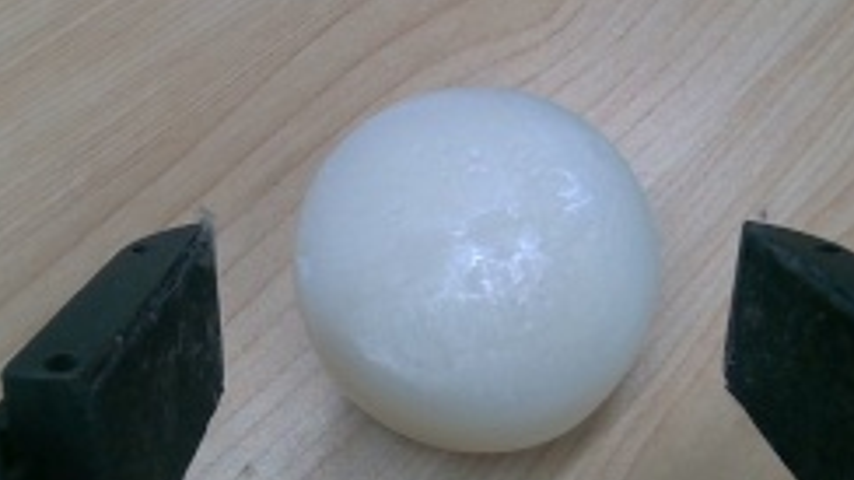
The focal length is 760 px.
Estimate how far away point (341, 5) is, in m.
0.195
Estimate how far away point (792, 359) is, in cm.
8.6
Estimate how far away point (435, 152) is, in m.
0.136
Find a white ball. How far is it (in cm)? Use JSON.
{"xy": [474, 229], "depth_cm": 13.0}
